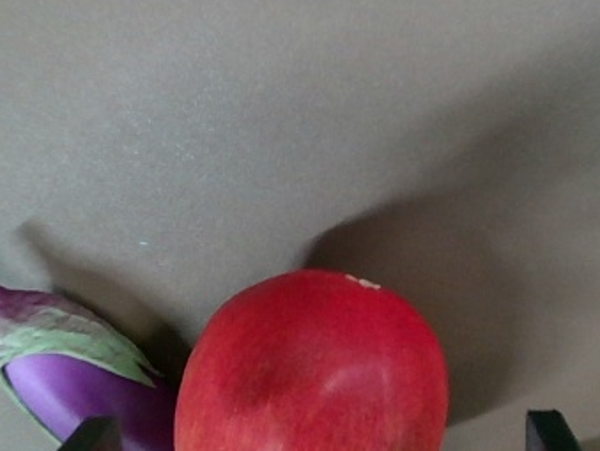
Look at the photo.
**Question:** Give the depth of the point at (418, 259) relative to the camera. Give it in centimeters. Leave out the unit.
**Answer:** 21.2

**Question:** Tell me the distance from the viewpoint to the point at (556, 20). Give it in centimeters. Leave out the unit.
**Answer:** 17.5

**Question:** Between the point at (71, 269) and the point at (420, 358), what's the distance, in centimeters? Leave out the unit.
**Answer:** 13.8

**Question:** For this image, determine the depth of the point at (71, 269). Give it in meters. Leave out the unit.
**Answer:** 0.254

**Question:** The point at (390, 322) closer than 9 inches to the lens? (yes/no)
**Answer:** yes

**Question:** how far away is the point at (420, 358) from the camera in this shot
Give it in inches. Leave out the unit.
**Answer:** 6.9

